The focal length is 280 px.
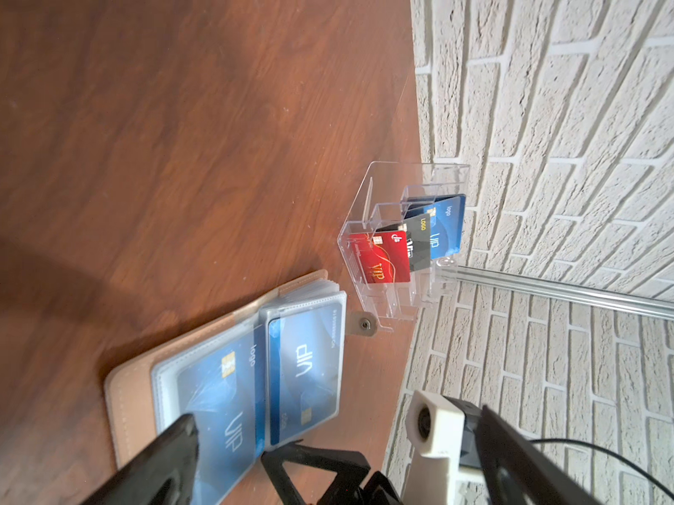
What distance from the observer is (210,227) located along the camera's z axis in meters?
0.135

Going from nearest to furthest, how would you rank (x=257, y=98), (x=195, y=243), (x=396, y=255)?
(x=195, y=243) < (x=257, y=98) < (x=396, y=255)

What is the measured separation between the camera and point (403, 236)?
270 mm

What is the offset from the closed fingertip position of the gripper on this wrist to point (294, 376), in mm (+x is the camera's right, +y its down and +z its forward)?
(-29, 23, 90)

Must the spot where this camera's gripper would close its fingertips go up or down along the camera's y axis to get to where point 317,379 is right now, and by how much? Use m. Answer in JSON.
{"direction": "down", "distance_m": 0.032}

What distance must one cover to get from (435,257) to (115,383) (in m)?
0.304

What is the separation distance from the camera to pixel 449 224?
0.295 meters

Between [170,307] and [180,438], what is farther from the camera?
[170,307]

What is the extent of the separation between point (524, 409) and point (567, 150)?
0.580 meters

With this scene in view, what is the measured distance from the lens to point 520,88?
418mm

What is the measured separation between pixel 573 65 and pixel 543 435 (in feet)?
2.380

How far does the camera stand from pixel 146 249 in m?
0.111

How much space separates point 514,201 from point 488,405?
48.6 centimetres

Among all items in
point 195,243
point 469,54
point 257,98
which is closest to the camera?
point 195,243

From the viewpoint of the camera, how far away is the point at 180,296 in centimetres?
12.6

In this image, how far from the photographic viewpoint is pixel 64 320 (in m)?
0.091

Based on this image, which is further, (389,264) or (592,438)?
(592,438)

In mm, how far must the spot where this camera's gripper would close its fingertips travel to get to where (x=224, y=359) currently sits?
74

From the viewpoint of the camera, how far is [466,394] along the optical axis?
0.744 m

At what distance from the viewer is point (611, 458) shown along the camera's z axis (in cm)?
61.3

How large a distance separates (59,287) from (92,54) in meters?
0.069

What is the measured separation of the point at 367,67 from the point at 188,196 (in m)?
0.220

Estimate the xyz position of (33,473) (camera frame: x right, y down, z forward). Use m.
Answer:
(-0.097, 0.067, 0.089)

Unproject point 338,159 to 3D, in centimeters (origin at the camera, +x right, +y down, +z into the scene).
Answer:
(0.1, -7.2, 24.0)

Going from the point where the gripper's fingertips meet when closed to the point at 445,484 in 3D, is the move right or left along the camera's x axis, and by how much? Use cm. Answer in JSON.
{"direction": "right", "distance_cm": 6.4}

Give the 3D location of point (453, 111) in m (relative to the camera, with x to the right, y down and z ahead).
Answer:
(0.194, -0.220, 0.479)

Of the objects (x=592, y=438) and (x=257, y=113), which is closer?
(x=257, y=113)
